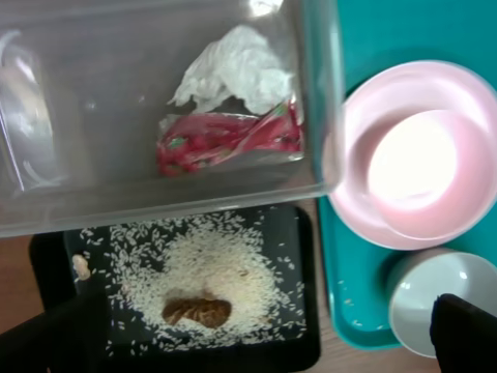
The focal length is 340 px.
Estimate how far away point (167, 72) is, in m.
0.317
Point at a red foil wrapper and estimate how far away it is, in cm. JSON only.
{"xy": [230, 140], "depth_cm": 31.4}
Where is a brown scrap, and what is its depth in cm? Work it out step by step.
Pixel: (194, 309)
Edges: (163, 312), (230, 312)
Size in pixels = 230 − 163 = 67 px
Actual size ≈ 7.2 cm
Depth = focal length × actual size / size in pixels = 340 × 7.2 / 67 = 36.5 cm
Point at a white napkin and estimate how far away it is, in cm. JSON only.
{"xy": [235, 72], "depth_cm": 28.5}
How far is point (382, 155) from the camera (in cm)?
33.6
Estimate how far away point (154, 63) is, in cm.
31.5
